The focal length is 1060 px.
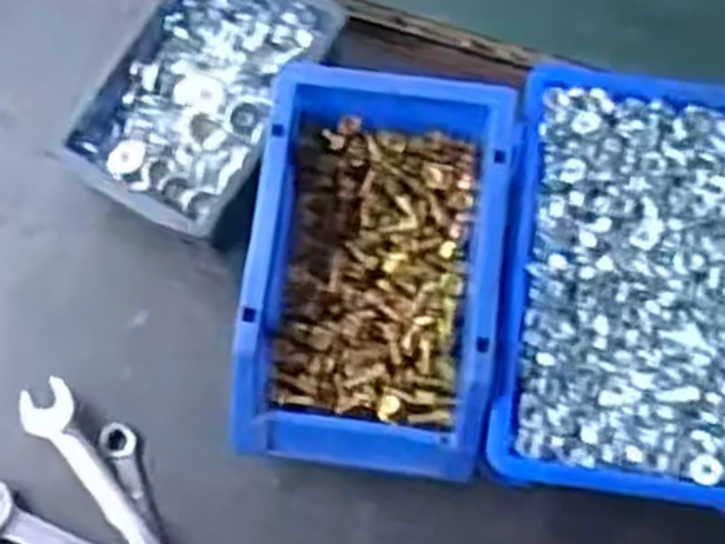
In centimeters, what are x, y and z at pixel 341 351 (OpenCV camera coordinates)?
(-1.0, 3.8, 50.8)

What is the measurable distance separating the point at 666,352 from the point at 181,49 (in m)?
0.282

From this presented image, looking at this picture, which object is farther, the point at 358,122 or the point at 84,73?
the point at 84,73

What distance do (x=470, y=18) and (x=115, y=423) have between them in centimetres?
29.0

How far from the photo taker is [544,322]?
489 mm

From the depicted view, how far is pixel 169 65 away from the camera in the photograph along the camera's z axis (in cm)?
54.3

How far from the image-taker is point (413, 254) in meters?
0.521

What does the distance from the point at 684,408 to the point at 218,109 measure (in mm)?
264

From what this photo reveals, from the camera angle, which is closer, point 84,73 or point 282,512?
point 282,512

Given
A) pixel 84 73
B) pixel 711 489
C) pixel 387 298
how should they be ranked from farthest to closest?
pixel 84 73
pixel 387 298
pixel 711 489

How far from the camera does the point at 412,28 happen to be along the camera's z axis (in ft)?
1.935

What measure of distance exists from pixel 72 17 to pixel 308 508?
301 millimetres

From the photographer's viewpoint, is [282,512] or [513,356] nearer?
[513,356]

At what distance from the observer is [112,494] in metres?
0.518

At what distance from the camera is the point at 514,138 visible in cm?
49.7

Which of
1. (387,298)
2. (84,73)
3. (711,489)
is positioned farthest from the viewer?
(84,73)

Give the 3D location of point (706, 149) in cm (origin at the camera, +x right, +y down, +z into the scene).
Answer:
(16.3, -5.8, 51.3)

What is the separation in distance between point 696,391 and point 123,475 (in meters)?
0.274

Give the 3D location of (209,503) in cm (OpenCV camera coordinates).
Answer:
(-7.5, 11.4, 52.3)

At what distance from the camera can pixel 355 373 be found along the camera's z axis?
1.659 feet

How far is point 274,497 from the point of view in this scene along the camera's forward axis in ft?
1.716

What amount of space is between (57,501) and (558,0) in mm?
376

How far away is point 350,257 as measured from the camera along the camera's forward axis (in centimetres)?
52.5
